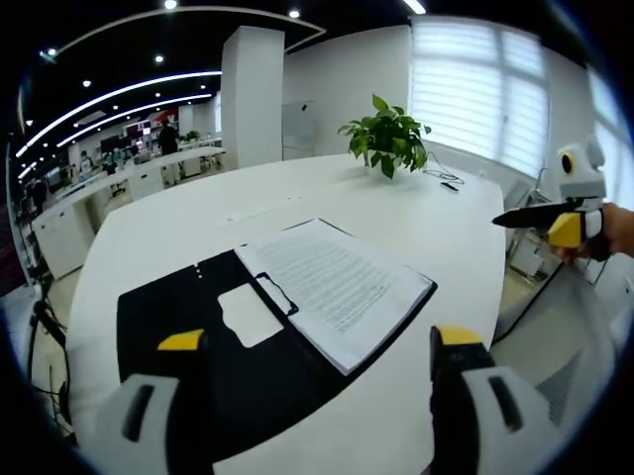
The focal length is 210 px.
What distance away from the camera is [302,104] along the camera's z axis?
2.89 meters

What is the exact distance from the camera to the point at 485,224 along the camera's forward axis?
0.54 m

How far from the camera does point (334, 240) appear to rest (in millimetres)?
405

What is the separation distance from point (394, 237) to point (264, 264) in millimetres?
284

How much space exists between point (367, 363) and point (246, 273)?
0.765 ft

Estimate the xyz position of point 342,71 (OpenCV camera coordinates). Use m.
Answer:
(0.339, -2.477, 2.376)

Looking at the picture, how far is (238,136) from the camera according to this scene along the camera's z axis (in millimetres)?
2342

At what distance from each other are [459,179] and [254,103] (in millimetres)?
2557

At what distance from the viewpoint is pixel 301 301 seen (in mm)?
274

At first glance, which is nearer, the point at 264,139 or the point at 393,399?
the point at 393,399

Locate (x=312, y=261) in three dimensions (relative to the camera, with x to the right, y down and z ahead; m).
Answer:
(-0.012, 0.041, 0.349)

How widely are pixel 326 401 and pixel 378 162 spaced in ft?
2.80

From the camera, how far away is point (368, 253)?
371mm

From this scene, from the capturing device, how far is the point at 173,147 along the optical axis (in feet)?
10.38

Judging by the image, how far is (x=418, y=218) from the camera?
0.54 meters

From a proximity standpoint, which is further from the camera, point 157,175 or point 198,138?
point 198,138

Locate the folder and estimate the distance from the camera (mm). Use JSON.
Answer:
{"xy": [229, 367], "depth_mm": 187}

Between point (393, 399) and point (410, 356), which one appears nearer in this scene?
point (393, 399)
